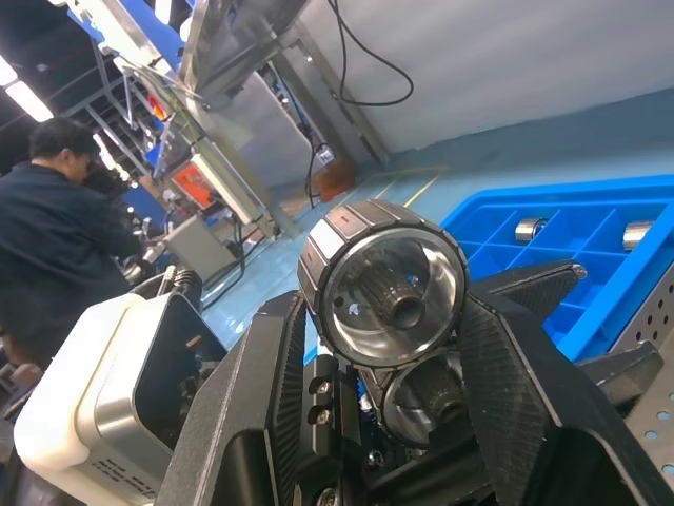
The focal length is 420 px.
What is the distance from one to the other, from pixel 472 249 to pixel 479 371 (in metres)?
0.397

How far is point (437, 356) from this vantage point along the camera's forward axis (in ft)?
0.364

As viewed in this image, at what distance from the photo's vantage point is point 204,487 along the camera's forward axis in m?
0.055

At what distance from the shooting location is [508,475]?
69 mm

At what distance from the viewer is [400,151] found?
1004 mm

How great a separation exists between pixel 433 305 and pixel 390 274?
0.039ft

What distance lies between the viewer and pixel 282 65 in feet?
3.300

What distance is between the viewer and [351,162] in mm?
1108

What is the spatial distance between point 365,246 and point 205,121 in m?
0.895

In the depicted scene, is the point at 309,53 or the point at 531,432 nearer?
the point at 531,432

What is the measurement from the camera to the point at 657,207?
1.020 ft

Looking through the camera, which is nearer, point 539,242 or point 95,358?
point 95,358

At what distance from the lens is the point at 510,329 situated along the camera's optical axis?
2.87 inches

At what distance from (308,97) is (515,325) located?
1052 mm

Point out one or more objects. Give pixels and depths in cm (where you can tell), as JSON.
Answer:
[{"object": "shiny metal roller", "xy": [383, 286], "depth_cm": 8.7}, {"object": "person", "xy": [53, 231]}]

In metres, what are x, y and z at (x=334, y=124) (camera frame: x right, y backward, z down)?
(0.010, -1.074, -0.334)

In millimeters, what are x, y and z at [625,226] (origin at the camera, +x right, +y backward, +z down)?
(245, -342, -23)

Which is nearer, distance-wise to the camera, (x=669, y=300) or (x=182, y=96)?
(x=669, y=300)
